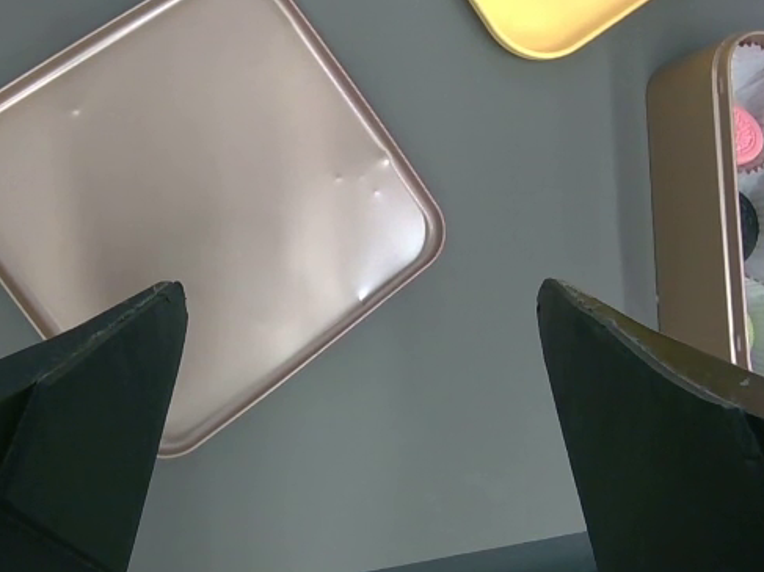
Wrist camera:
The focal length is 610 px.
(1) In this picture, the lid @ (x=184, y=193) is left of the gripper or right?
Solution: Left
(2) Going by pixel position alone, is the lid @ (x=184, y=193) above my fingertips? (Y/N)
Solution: Y
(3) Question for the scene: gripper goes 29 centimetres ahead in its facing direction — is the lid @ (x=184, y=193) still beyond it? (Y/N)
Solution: N
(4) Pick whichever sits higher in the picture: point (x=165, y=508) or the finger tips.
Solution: The finger tips
